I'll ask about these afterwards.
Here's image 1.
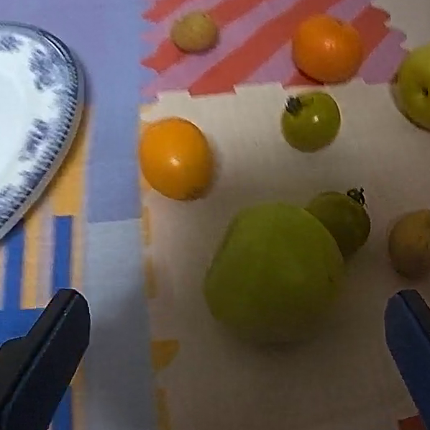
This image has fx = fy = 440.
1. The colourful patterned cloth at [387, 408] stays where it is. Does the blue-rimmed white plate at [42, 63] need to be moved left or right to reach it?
Right.
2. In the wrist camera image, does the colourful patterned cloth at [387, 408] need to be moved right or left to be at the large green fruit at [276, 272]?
Left.
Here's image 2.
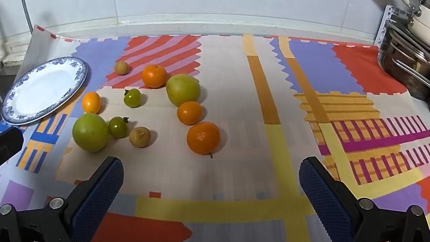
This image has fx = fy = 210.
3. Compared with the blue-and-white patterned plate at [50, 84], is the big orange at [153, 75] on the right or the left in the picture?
Right.
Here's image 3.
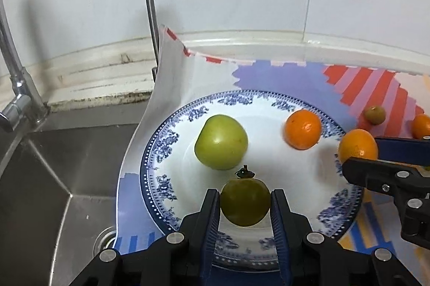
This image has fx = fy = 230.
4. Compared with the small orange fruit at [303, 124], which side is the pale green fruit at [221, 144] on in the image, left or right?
Left.
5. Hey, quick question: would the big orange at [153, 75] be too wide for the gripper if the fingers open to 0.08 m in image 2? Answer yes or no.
No.
